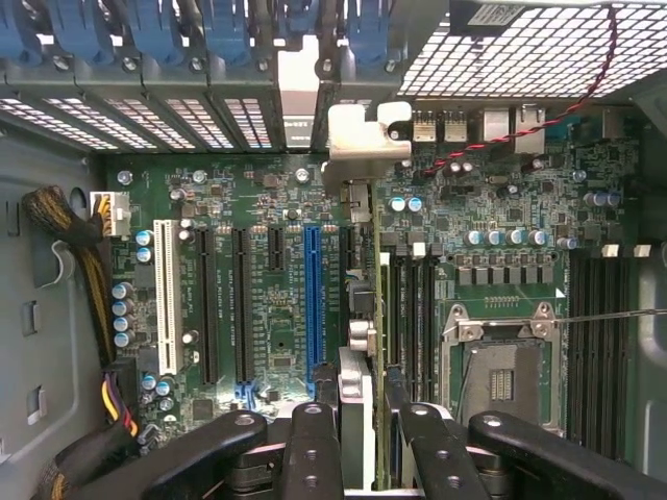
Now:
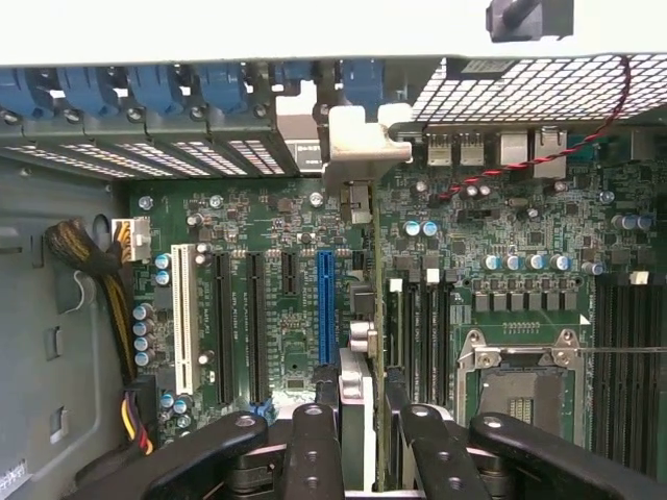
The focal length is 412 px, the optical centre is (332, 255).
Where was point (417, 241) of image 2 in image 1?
[402, 217]
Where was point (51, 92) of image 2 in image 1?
[39, 36]
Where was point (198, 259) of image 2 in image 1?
[182, 235]
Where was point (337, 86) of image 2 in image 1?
[339, 43]
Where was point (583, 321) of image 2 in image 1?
[558, 294]
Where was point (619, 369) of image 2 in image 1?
[592, 339]
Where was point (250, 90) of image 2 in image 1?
[252, 43]
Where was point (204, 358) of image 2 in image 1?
[188, 338]
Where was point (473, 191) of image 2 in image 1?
[457, 167]
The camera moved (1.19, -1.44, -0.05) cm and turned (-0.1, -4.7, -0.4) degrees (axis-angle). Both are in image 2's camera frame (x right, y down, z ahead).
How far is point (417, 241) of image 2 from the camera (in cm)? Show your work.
In image 1: (402, 217)
Lens distortion: small
Without the rotation = (402, 217) rotated by (0.1, 4.7, 0.4) degrees = (438, 216)
Parallax in y = 216 - 241 = -25 px
Pixels from centre = 216 - 255 = -39 px
Depth = (focal length · move down - pixels from centre · move ahead) / parallax = (412 · (-1.44) - (-39) · (-0.05)) / (-25) = (-593.28 - 1.95) / (-25) = -595.23 / (-25) = 23.8 cm
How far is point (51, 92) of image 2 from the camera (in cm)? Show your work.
In image 1: (39, 36)
Lens distortion: small
Without the rotation = (39, 36) rotated by (0.1, 4.7, 0.4) degrees = (88, 45)
Parallax in y = 45 - 92 = -47 px
Pixels from centre = 45 - 255 = -210 px
Depth = (focal length · move down - pixels from centre · move ahead) / parallax = (412 · (-1.44) - (-210) · (-0.05)) / (-47) = (-593.28 - 10.5) / (-47) = -603.78 / (-47) = 12.8 cm
